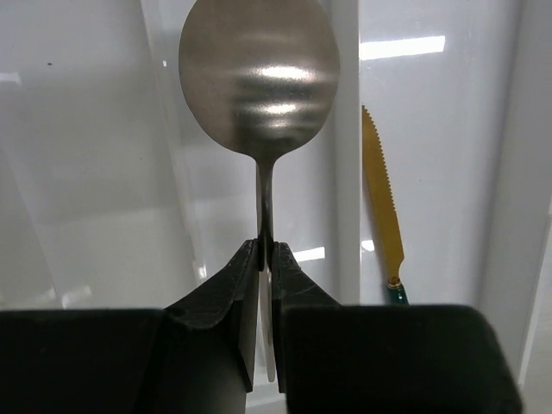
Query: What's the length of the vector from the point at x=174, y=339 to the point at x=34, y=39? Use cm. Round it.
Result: 16 centimeters
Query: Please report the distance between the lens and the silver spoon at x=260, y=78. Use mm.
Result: 106 millimeters
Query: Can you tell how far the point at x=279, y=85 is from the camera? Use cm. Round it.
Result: 11 centimeters
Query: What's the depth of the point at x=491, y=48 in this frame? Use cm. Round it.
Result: 17 centimeters
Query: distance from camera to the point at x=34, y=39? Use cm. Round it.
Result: 14 centimeters
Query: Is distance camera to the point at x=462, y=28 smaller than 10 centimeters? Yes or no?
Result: No
